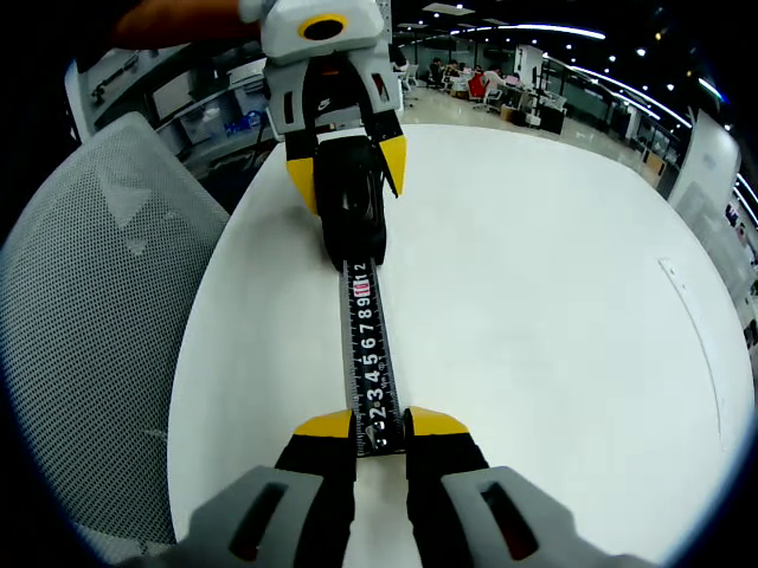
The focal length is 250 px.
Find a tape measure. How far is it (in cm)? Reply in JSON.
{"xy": [372, 391], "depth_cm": 12.4}
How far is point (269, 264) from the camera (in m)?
0.202
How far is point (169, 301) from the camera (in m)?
0.176
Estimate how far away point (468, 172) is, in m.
0.294
